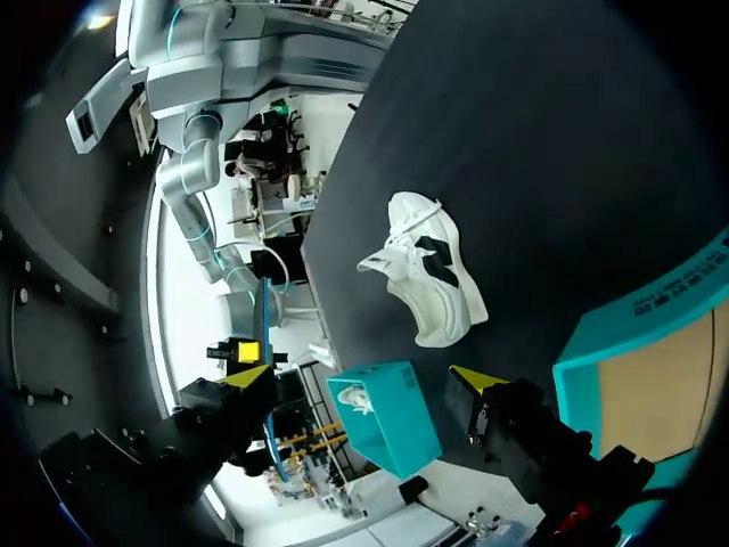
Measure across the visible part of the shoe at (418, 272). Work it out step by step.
Real size ≈ 14.2 cm
Edge pixels: (390, 293), (458, 243)
Size in pixels = √((458 − 390)² + (293 − 243)²) = 84 px
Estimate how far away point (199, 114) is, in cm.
49.6
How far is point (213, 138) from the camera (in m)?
0.50
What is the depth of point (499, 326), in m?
0.34
